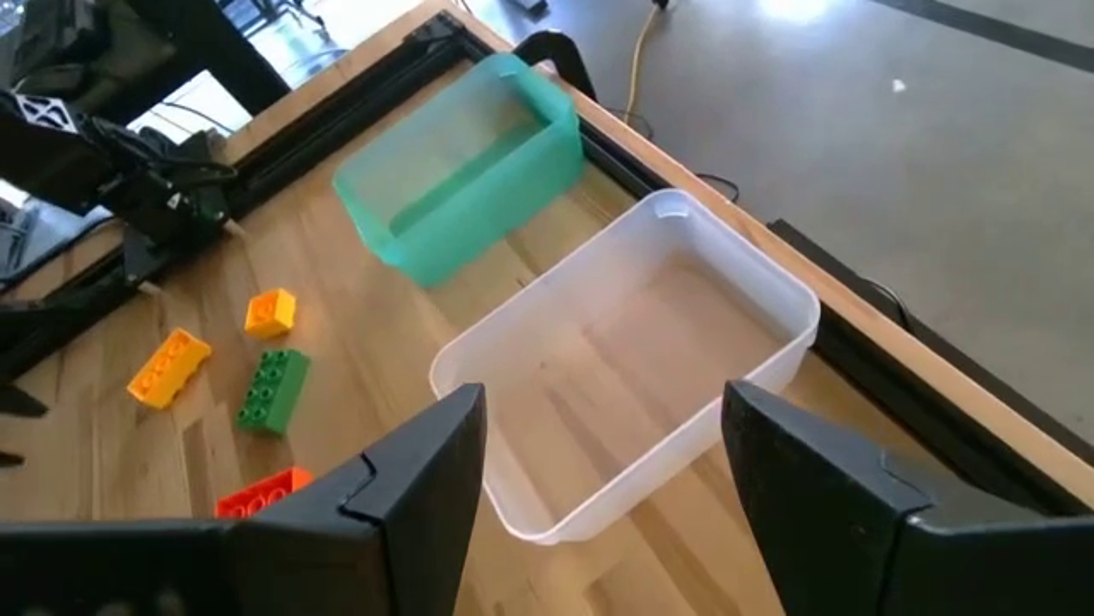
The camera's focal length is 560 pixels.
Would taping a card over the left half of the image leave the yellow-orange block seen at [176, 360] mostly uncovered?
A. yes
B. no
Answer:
B. no
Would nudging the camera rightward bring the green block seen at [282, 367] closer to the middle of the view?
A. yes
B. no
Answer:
B. no
